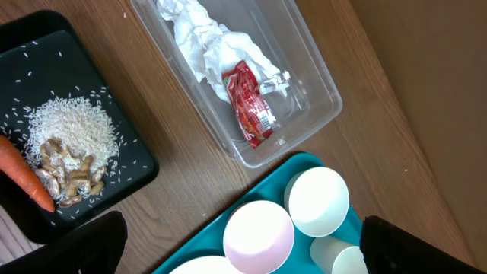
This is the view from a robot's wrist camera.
To get the carrot sliding toward the red wrapper, which side of it do I hit, right or left, camera view? -> left
Would a hand coming straight in from the left edge of the frame pass the carrot's horizontal position before reaching the red wrapper's? -> yes
